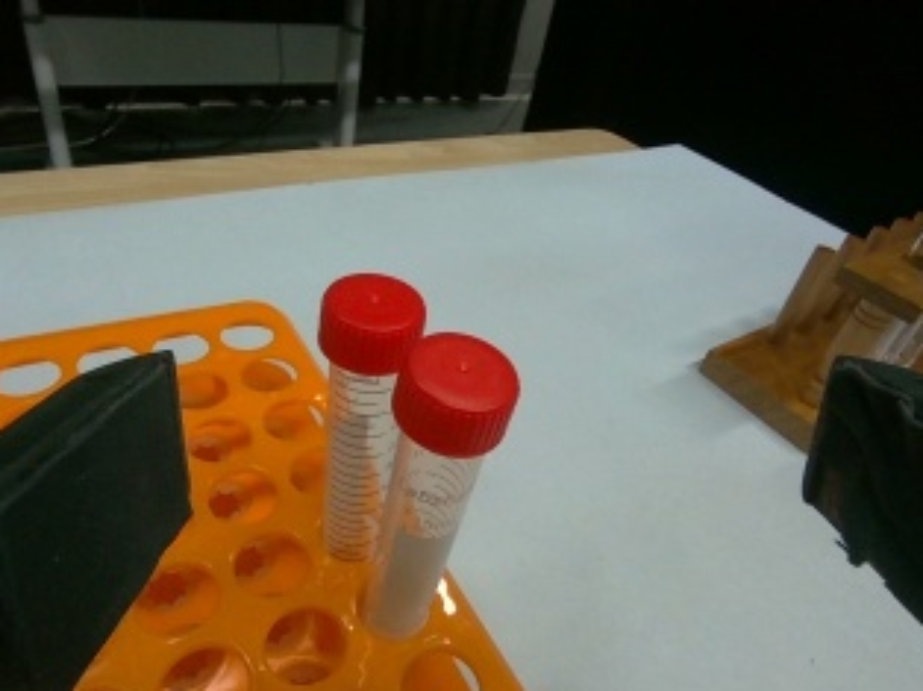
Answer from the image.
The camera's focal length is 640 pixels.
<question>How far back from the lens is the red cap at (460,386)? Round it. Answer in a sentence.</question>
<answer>The distance between the camera and the red cap at (460,386) comes out to 11 centimetres.</answer>
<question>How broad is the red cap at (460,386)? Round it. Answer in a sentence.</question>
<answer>The true width of the red cap at (460,386) is 2 centimetres.</answer>
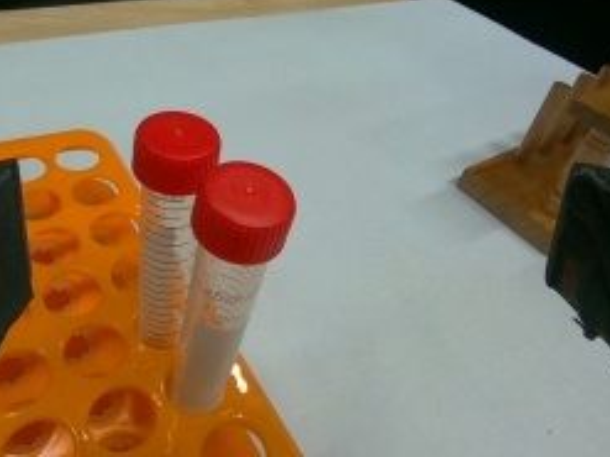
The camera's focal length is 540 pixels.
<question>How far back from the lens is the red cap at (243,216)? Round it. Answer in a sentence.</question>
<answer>The distance between the camera and the red cap at (243,216) comes out to 11 centimetres.</answer>
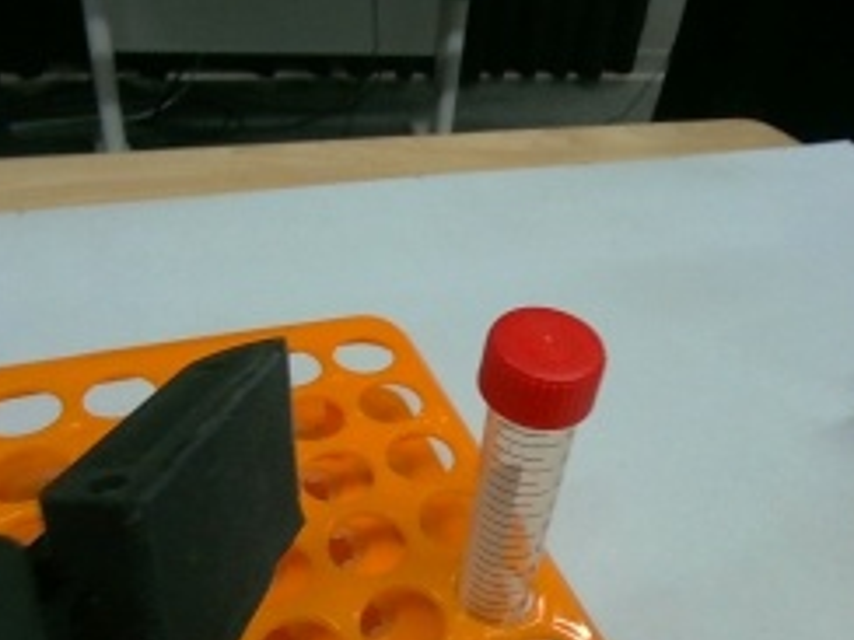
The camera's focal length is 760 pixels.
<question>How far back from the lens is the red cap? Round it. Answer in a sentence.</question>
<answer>The distance between the camera and the red cap comes out to 12 centimetres.</answer>
